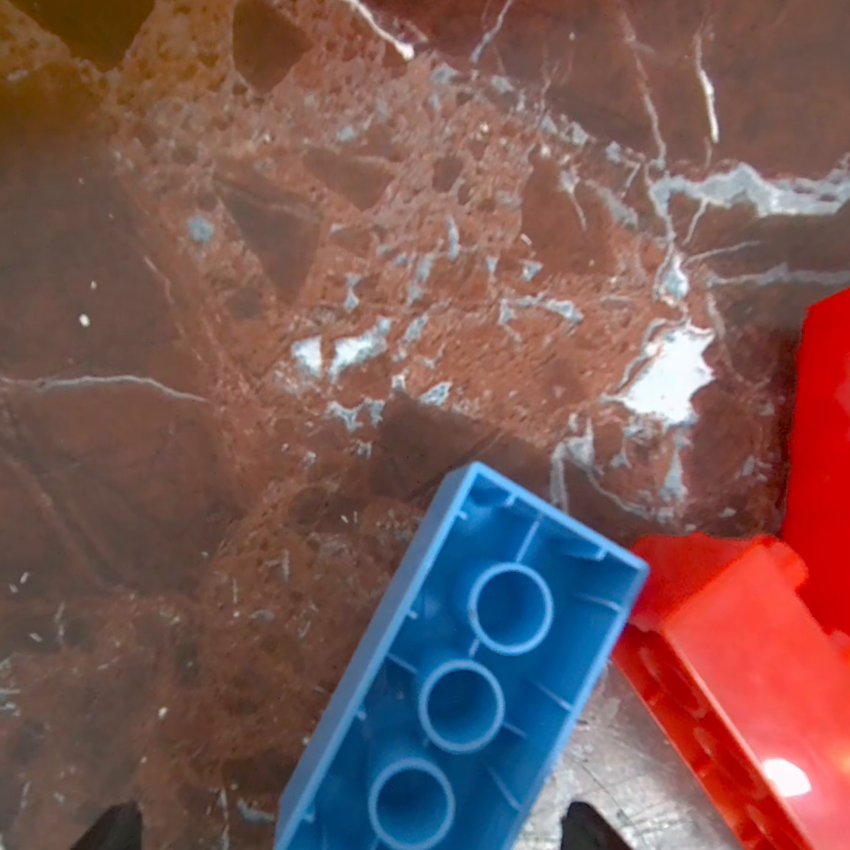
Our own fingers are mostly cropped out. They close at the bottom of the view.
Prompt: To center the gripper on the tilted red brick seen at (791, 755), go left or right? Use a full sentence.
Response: Horizontally, the tilted red brick seen at (791, 755) is offset from the gripper to the right.

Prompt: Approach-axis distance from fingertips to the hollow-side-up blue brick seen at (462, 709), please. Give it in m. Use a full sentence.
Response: In the gripper's forward direction, the gap from the tips to the hollow-side-up blue brick seen at (462, 709) measures 0.007 metres.

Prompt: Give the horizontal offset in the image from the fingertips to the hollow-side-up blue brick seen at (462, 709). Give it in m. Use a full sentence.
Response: Centering the tool tip on the hollow-side-up blue brick seen at (462, 709) calls for a sideways translation of 0.018 metres right.

